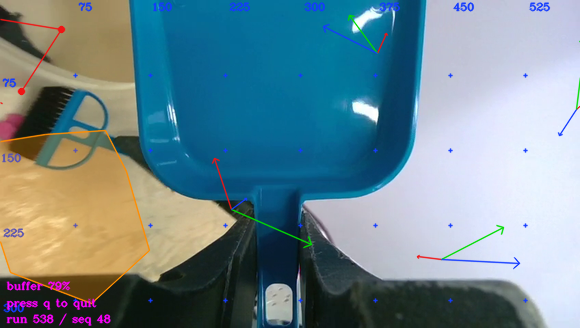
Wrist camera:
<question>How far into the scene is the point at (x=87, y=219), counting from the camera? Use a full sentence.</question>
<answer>The picture puts the point at (x=87, y=219) at a depth of 43.3 centimetres.</answer>
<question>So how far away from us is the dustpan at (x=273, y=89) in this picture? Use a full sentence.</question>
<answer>The camera is separated from the dustpan at (x=273, y=89) by 13.7 centimetres.</answer>
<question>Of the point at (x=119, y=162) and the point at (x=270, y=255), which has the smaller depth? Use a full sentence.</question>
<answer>Depth-wise, of the point at (x=119, y=162) and the point at (x=270, y=255), the nearer is the point at (x=270, y=255).</answer>
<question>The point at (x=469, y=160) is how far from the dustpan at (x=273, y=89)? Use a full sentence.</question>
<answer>From the dustpan at (x=273, y=89) to the point at (x=469, y=160) it is 67.9 centimetres.</answer>
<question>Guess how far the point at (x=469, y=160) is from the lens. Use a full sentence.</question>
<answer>In this image, the depth of the point at (x=469, y=160) is roughly 67.5 centimetres.</answer>
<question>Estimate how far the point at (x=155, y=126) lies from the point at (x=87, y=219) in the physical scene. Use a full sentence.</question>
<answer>The point at (x=155, y=126) lies at a distance from the point at (x=87, y=219) of about 40.6 centimetres.</answer>
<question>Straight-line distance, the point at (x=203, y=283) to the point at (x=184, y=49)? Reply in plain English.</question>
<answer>Straight-line distance, the point at (x=203, y=283) to the point at (x=184, y=49): 11.0 centimetres.</answer>
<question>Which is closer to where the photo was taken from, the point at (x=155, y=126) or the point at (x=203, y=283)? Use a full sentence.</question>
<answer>For the point at (x=155, y=126) versus the point at (x=203, y=283), closer to the camera is the point at (x=203, y=283).</answer>
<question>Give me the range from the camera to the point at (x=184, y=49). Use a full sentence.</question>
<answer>Along the camera's viewing axis, the point at (x=184, y=49) is 13.3 centimetres out.</answer>
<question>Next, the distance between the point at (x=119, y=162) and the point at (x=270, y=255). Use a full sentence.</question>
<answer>Going straight from the point at (x=119, y=162) to the point at (x=270, y=255) covers 44.3 centimetres.</answer>
